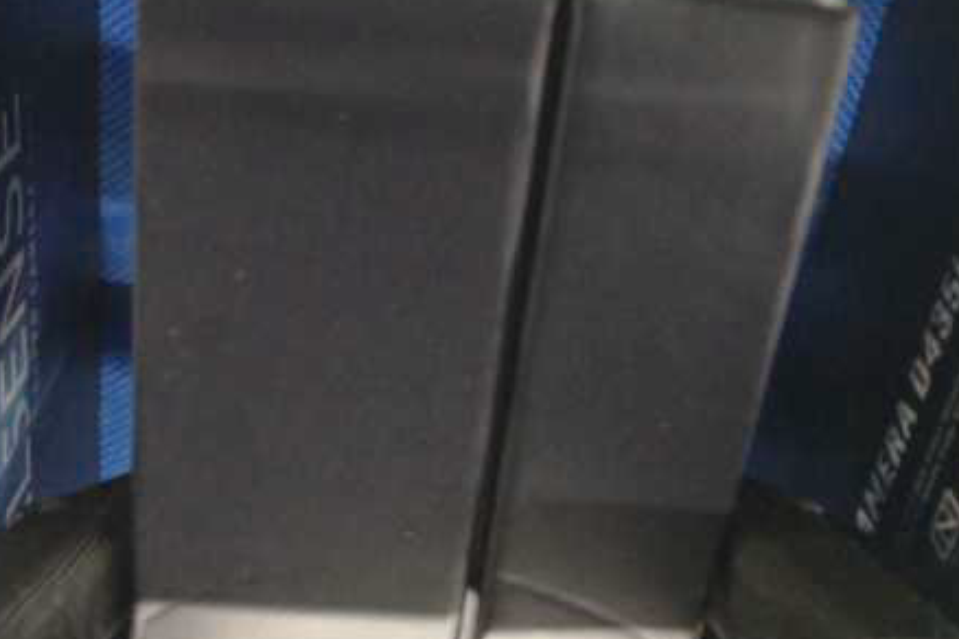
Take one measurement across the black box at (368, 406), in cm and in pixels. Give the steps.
Actual size ≈ 3.0 cm
Opposite edges: (138, 405), (493, 408)
Size in pixels = √((493 − 138)² + (408 − 405)²) = 355 px
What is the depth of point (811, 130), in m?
0.107
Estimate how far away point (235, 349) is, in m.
0.117
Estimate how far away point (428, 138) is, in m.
0.108
